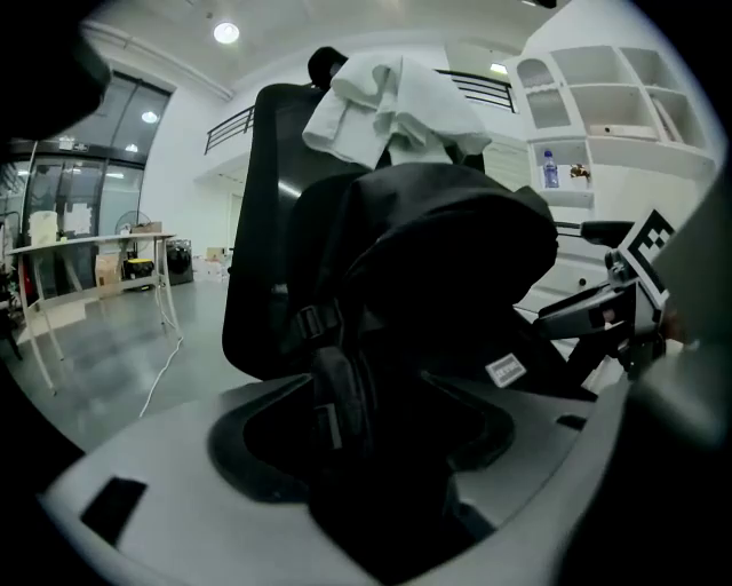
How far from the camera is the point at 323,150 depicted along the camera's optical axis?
0.192m

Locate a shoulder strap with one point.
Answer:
[342, 396]

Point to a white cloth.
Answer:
[389,97]

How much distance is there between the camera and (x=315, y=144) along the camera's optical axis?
18.5cm

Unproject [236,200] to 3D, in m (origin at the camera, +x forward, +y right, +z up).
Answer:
(3.833, -3.738, 2.580)

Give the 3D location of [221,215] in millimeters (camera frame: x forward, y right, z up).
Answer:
(3481, -3847, 1998)

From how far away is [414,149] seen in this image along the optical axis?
0.214 metres

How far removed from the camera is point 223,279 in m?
3.157

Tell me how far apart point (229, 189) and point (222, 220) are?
0.880 m

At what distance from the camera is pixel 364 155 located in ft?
0.679

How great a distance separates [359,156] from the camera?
205 mm

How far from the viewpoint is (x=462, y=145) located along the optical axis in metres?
0.218

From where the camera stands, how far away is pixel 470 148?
0.220 m
